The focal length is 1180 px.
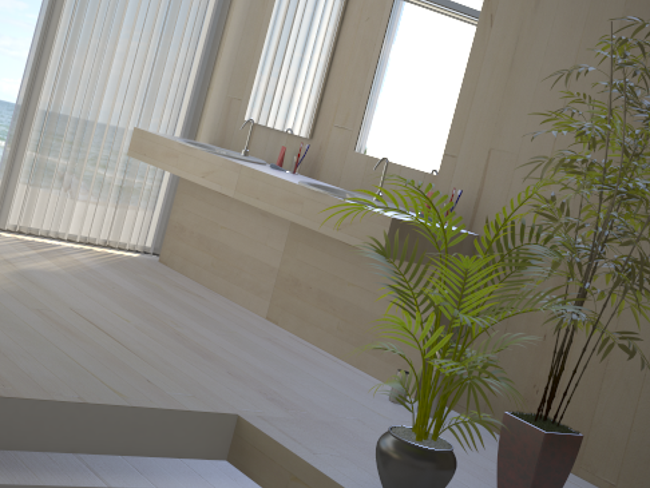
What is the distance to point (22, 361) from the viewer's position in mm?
4232

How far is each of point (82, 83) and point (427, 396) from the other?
372cm

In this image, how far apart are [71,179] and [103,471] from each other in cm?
325

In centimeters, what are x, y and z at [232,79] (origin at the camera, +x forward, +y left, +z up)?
(717, 57, 100)

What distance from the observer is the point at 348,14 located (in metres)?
6.37

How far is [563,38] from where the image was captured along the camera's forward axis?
5172 mm

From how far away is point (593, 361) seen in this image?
485cm

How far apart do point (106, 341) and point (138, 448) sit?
0.85m

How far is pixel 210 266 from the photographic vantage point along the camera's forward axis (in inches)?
268

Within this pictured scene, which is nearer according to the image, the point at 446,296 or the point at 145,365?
the point at 446,296

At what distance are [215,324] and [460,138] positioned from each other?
1.49m

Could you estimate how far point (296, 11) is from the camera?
22.0 ft

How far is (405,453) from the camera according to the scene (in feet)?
12.3

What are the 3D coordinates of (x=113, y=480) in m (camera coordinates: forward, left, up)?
(3.83, 0.67, -0.75)

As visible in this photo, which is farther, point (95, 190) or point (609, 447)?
point (95, 190)

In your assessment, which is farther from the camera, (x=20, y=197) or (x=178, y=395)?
(x=20, y=197)

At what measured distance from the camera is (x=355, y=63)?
247 inches

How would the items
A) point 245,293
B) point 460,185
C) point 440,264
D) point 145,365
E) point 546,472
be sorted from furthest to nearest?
point 245,293 → point 460,185 → point 145,365 → point 546,472 → point 440,264

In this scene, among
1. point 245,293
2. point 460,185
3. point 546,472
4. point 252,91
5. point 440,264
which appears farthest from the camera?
point 252,91

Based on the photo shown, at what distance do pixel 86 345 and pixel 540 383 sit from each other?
1868mm

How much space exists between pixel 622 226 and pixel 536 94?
4.09 feet

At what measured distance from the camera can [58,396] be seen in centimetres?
394

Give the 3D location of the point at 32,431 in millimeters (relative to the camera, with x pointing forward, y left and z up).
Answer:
(3858, 942, -600)
